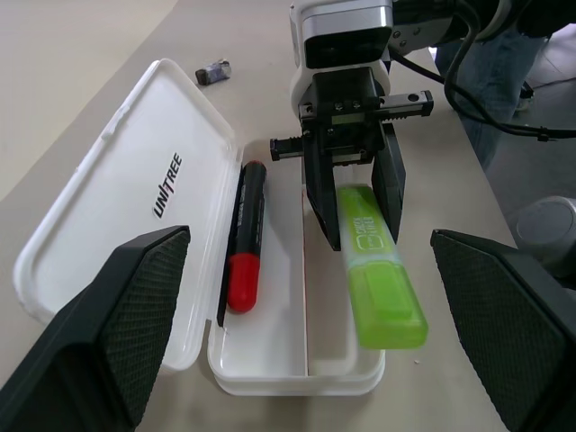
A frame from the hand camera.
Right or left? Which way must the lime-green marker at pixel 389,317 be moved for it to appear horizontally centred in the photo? left
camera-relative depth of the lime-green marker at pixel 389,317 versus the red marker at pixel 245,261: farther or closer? closer
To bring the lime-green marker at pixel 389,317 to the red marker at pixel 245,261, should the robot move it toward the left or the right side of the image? left
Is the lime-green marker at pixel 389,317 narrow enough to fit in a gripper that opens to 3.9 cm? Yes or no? Yes.
